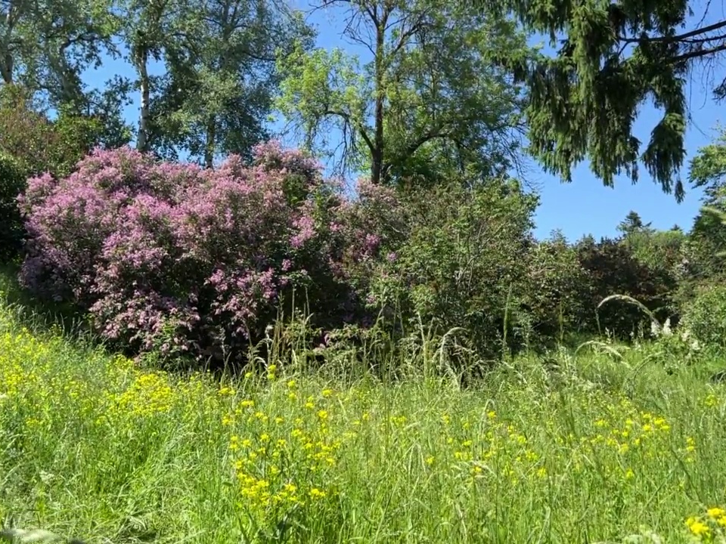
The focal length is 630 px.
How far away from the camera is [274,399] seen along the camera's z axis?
3.38 meters

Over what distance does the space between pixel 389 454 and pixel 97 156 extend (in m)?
9.87

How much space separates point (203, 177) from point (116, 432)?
24.2 ft

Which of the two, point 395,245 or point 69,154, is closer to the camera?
point 395,245

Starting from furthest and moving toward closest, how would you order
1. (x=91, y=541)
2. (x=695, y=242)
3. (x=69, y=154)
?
(x=695, y=242) > (x=69, y=154) > (x=91, y=541)

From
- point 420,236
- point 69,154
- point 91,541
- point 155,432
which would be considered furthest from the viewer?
point 69,154

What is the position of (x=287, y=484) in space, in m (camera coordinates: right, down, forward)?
(-0.27, 0.76, 2.23)

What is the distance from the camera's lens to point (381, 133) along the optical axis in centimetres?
1530

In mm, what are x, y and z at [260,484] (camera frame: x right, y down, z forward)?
(-360, 747, 2190)

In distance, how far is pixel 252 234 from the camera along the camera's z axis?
29.1ft

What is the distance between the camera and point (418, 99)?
15257 mm

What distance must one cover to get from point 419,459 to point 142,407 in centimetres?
180

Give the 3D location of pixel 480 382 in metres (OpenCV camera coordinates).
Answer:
(0.78, 0.74, 4.25)

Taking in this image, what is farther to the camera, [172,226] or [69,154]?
[69,154]

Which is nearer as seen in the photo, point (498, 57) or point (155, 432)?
point (155, 432)

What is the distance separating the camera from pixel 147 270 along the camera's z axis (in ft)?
28.2

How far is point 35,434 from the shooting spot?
9.70ft

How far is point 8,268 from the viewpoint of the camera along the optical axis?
10278mm

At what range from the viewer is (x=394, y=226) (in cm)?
993

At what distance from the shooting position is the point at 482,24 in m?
15.1

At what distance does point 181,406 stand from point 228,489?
4.80 feet

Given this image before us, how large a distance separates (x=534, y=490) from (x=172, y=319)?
21.4 ft

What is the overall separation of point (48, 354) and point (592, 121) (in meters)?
7.13
